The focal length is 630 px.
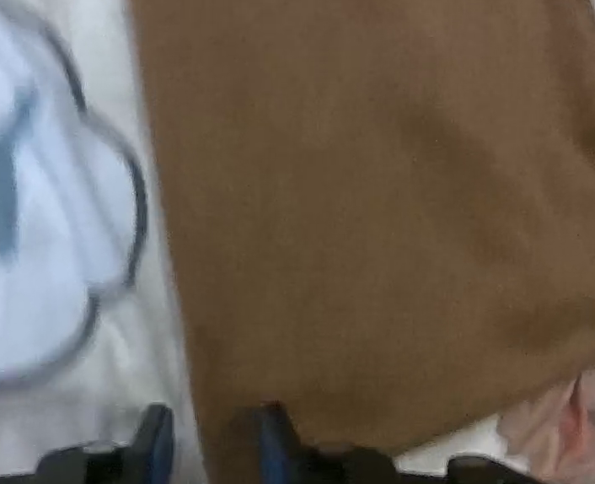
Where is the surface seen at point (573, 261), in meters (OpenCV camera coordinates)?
(0.136, 0.008, 0.285)

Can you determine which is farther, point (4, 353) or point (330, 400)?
point (330, 400)

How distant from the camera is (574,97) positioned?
300 mm

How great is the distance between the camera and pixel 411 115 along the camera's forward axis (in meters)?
0.239

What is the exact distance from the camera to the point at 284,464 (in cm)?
10.4

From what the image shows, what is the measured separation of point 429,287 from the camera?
0.232 metres

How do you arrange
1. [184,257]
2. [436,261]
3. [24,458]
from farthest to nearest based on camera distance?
1. [436,261]
2. [184,257]
3. [24,458]

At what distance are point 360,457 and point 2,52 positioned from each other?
0.148m

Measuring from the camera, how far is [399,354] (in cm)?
22.0

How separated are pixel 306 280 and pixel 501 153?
0.120 metres

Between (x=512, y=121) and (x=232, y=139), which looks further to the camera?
(x=512, y=121)

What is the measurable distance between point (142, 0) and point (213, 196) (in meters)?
0.067

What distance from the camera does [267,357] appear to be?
192 millimetres

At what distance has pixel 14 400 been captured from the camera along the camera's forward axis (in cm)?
15.1

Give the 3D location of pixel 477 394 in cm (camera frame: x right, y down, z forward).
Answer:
(7.4, 6.1, 24.2)

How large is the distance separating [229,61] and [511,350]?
0.543 ft

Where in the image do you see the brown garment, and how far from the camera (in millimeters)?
[356,83], 226 millimeters

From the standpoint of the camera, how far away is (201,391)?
0.179 m
